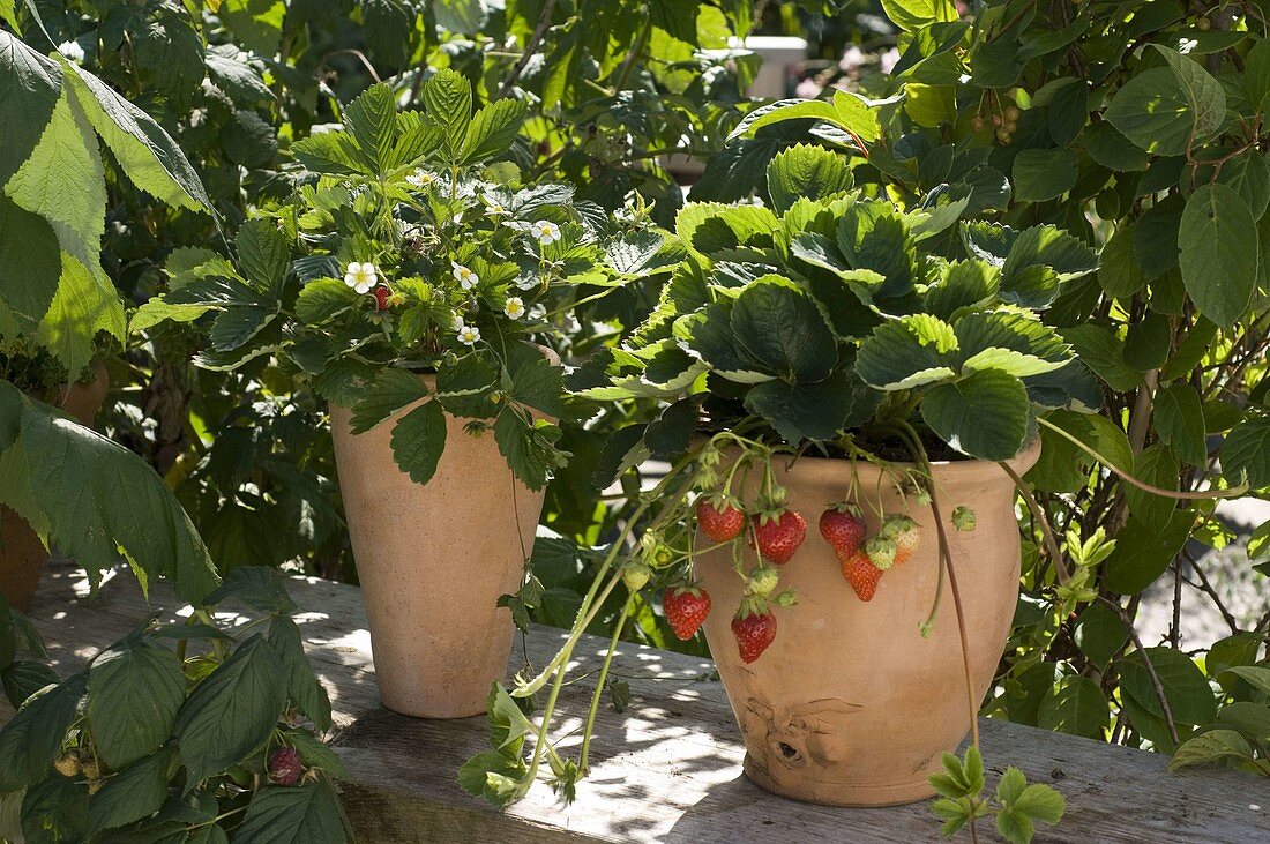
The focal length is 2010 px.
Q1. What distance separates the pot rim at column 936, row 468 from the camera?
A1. 115.8 cm

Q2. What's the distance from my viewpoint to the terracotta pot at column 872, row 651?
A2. 117.4 cm

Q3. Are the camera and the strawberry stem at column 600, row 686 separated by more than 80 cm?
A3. yep

